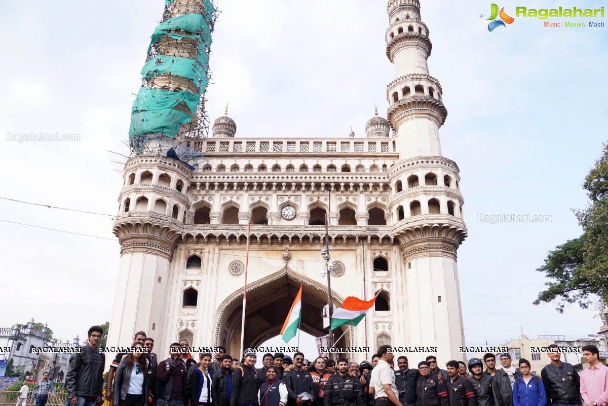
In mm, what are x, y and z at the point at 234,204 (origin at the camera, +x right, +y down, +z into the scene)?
(-4098, 75, 29391)

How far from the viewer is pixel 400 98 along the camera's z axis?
31.4 metres

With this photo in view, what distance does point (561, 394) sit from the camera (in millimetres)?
9250

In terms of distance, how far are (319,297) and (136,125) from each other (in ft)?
49.2

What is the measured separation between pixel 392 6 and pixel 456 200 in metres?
16.6

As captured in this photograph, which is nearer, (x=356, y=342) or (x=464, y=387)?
(x=464, y=387)

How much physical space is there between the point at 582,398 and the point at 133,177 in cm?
2504

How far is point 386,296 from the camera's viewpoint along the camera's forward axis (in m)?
27.1

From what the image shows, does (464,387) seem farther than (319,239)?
No

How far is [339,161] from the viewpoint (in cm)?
3052

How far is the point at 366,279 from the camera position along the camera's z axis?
88.5ft

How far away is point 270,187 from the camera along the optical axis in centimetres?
2959

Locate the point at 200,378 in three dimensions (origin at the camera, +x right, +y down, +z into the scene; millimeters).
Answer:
(-1998, 3402, 9609)

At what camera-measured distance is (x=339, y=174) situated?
29516mm

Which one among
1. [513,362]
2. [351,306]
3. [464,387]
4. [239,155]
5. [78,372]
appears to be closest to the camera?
[78,372]

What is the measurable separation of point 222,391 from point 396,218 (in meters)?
19.4

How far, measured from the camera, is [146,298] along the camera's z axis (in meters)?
25.0

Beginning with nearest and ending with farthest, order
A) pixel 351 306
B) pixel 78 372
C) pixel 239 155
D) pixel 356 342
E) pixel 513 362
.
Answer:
1. pixel 78 372
2. pixel 351 306
3. pixel 356 342
4. pixel 239 155
5. pixel 513 362

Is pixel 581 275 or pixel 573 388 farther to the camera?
pixel 581 275

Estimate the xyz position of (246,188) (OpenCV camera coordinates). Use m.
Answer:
(-3.42, -0.89, 29.47)

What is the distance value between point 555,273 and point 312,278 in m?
16.6

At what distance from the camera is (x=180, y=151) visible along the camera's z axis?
30.2 meters

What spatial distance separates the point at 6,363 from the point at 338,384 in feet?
171
